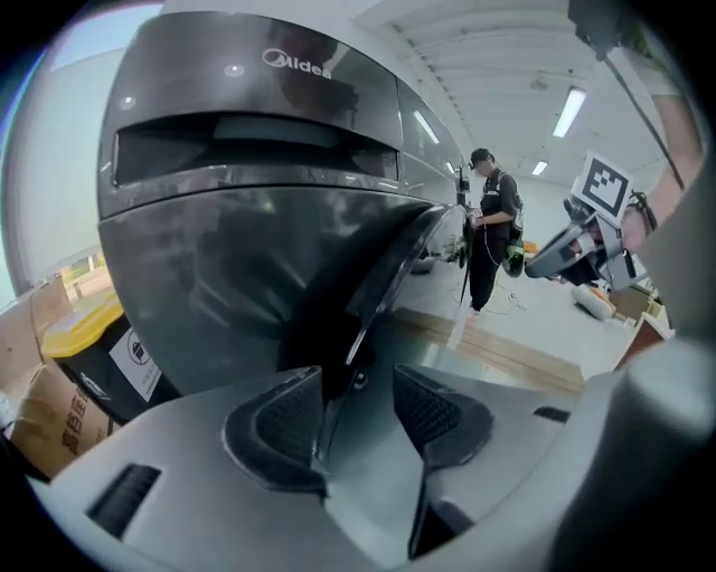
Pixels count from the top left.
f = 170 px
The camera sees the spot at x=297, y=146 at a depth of 7 cm.
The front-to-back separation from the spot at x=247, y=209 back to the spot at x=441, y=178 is 13 cm.
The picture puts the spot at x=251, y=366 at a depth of 9 cm.
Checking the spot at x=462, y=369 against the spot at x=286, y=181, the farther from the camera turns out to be the spot at x=462, y=369.
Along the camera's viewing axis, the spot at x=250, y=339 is 9 cm out.
